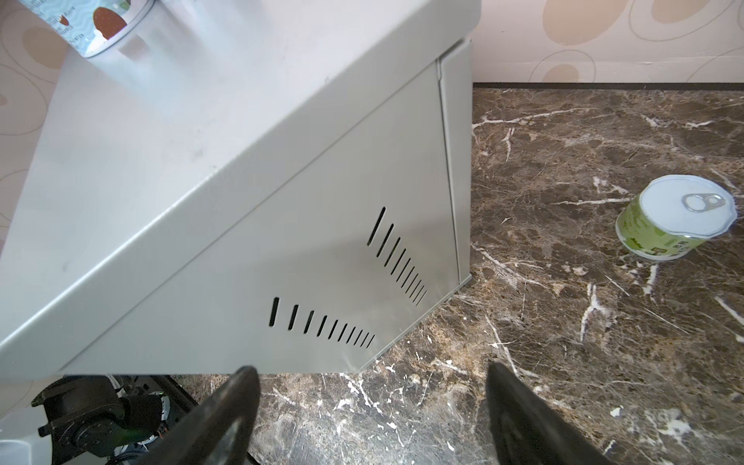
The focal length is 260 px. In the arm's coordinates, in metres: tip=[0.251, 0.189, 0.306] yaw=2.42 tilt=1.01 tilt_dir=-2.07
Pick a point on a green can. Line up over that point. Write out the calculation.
Green can: pixel (657, 228)
Going straight down, the gripper lands at: (444, 381)
Offset right in the picture ≈ 0.254 m
Offset up in the picture ≈ 0.135 m
Picture right, in the arm's axes = (cos(yaw), sin(yaw)) = (cos(2.42), sin(2.42)) = (-0.751, 0.661)
Picture up, in the arm's axes = (-sin(yaw), cos(yaw)) = (-0.661, -0.751)
Move = offset right × picture right + offset up × picture up = 0.254 × (-0.751, 0.661) + 0.135 × (-0.661, -0.751) = (-0.280, 0.067) m
Goal = tip + move = (0.251, 0.189) + (-0.280, 0.067) = (-0.029, 0.256) m
Distance to move = √((-0.280)² + 0.067²) = 0.288 m
Already lined up (within 0.02 m)? 0.288 ≥ 0.02, so no
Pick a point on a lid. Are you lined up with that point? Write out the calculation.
Lid: pixel (678, 202)
Going straight down, the gripper lands at: (444, 381)
Offset right in the picture ≈ 0.281 m
Offset up in the picture ≈ 0.159 m
Picture right, in the arm's axes = (cos(yaw), sin(yaw)) = (cos(2.42), sin(2.42)) = (-0.751, 0.661)
Picture up, in the arm's axes = (-sin(yaw), cos(yaw)) = (-0.661, -0.751)
Move = offset right × picture right + offset up × picture up = 0.281 × (-0.751, 0.661) + 0.159 × (-0.661, -0.751) = (-0.316, 0.066) m
Goal = tip + move = (0.251, 0.189) + (-0.316, 0.066) = (-0.065, 0.255) m
Distance to move = √((-0.316)² + 0.066²) = 0.323 m
Lined up (within 0.02 m)? 0.323 ≥ 0.02, so no
